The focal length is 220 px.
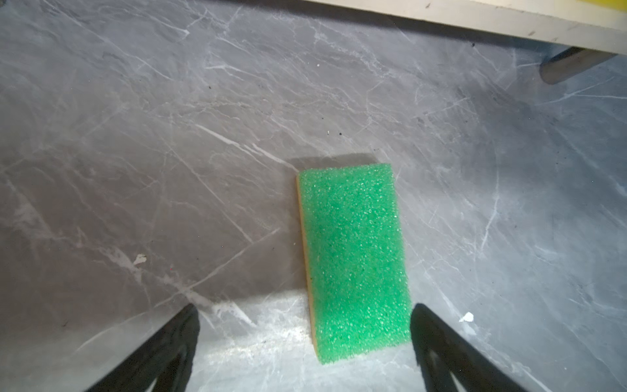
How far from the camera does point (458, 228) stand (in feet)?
0.61

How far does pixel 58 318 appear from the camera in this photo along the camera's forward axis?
5.21 inches

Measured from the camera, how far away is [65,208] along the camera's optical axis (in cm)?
13.8

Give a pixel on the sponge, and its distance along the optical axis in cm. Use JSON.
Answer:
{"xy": [354, 261], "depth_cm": 14.7}

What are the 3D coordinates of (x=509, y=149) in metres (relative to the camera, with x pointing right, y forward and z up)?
(0.189, 0.203, 0.037)

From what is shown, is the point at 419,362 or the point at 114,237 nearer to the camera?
the point at 419,362

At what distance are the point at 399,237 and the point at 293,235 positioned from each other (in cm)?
7.6

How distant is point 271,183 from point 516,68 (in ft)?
0.85

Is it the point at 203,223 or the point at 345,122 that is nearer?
the point at 203,223

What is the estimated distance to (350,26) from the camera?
18.6 cm

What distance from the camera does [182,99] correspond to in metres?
0.16

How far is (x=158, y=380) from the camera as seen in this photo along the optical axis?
76 mm

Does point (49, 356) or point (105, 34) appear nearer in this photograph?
point (49, 356)

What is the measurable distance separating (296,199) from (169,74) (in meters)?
0.12

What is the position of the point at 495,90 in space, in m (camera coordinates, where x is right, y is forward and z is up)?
(0.179, 0.207, 0.089)

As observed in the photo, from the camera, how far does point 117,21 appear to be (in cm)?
15.4

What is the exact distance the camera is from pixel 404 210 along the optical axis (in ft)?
0.59

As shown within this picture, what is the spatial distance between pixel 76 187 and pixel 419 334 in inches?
8.17
